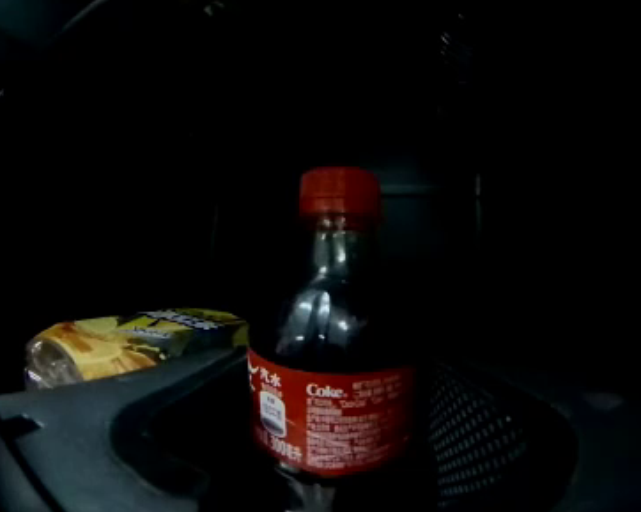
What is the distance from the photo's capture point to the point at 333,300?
86mm

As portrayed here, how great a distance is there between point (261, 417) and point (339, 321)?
0.043 meters

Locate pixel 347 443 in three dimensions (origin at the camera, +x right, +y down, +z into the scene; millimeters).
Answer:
(8, 60, 77)

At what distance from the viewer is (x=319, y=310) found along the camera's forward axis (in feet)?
0.277

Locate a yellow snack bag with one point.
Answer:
(128, 344)

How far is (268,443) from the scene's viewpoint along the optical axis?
0.277 feet

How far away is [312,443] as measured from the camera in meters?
0.077

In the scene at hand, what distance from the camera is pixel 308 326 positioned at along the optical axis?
0.082 m

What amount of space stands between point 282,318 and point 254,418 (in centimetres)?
4.0

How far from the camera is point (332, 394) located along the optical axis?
0.245 feet

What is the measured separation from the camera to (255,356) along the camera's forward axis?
0.279 ft

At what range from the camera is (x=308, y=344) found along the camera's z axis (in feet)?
0.258

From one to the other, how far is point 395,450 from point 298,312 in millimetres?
60

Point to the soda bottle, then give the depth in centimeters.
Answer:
[333,380], 7.4 centimeters

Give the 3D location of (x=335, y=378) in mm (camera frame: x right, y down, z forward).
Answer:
(4, 35, 74)

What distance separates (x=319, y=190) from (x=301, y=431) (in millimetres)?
82
